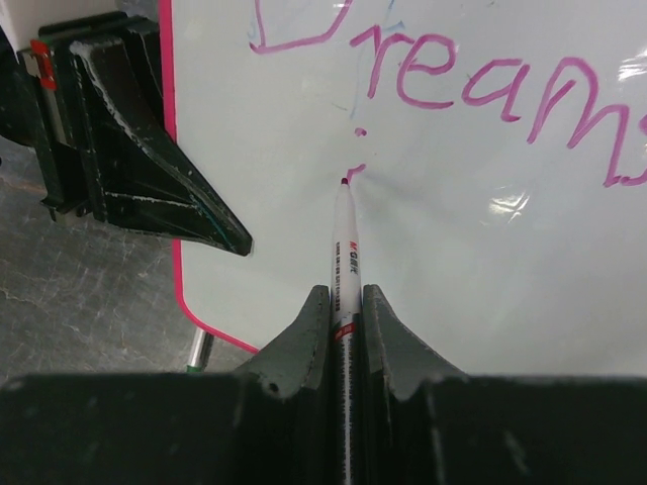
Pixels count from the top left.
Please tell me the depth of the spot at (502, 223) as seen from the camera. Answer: About 0.184 m.
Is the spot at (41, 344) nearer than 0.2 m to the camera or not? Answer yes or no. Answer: No.
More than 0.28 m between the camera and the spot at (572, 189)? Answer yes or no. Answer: No.
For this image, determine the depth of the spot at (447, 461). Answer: About 0.034 m.
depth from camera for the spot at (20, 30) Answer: About 0.188 m.
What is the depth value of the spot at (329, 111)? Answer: About 0.188 m.
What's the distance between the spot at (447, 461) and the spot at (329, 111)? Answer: About 0.170 m.
